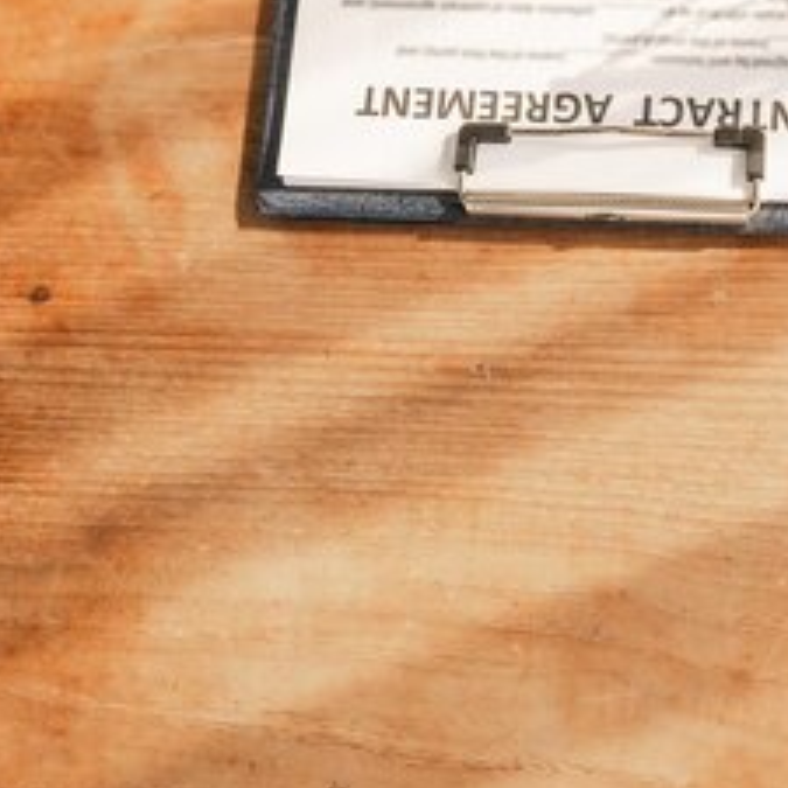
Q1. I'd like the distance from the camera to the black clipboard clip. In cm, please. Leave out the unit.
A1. 57.1

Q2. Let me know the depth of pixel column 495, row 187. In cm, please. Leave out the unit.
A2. 57.3

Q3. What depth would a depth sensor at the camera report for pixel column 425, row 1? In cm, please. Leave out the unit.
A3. 59.9

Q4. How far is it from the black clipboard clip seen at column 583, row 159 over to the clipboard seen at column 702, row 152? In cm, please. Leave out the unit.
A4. 3.4

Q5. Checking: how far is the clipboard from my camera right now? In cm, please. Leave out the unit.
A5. 56.8

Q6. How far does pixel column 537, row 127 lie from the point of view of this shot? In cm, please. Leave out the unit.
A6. 58.1

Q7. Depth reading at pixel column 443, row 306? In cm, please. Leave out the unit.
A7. 57.9

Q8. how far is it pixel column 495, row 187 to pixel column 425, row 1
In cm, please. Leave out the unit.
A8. 6.5

